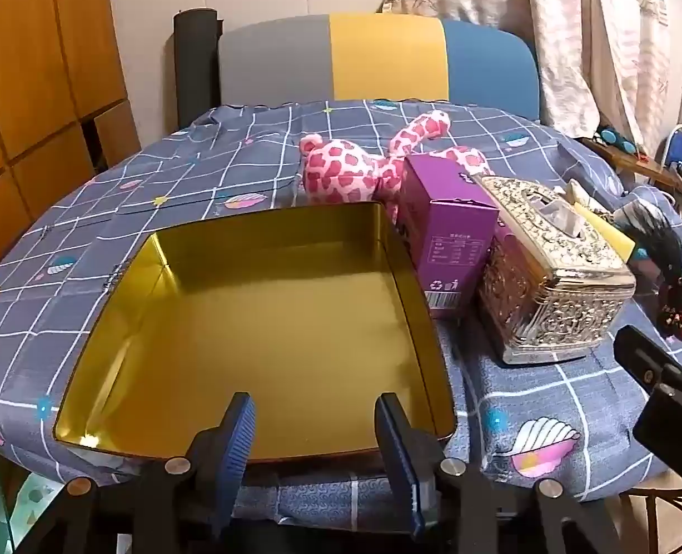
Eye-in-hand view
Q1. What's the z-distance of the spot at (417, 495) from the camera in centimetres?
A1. approx. 6.5 centimeters

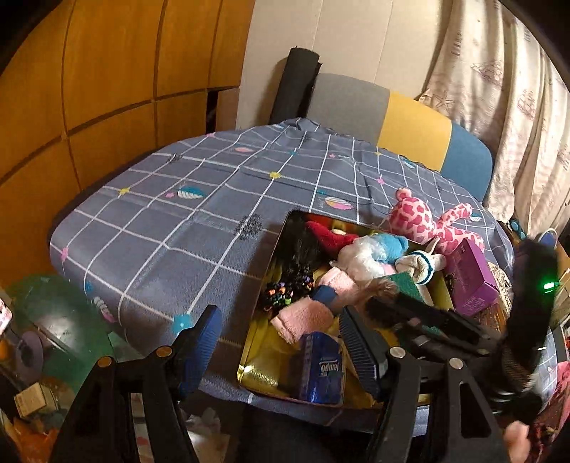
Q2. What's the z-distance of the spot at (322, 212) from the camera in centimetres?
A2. approx. 44.6 centimeters

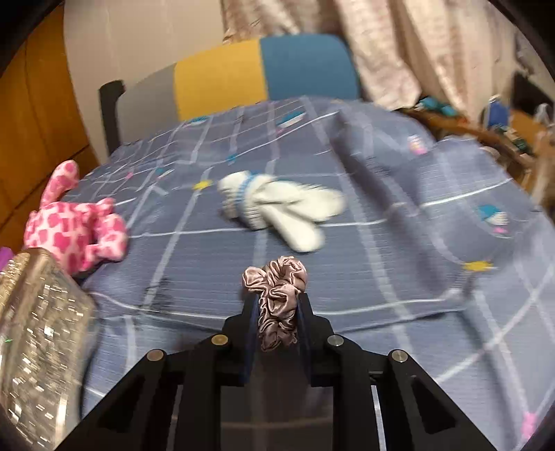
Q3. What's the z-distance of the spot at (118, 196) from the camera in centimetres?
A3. approx. 38.1 centimeters

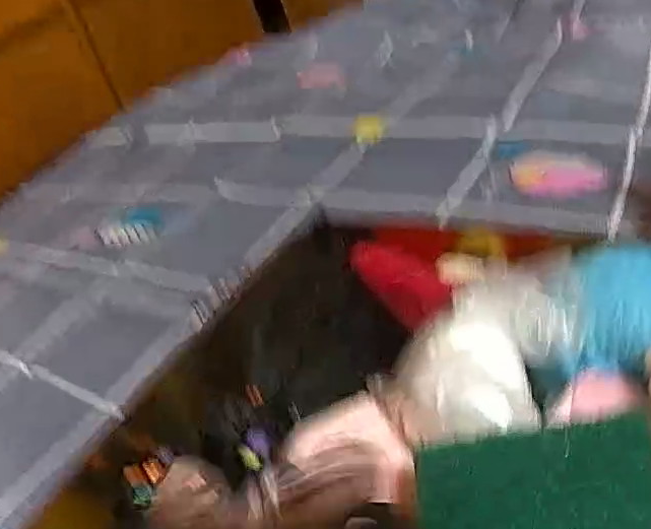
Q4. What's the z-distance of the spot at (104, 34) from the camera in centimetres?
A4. approx. 87.8 centimeters

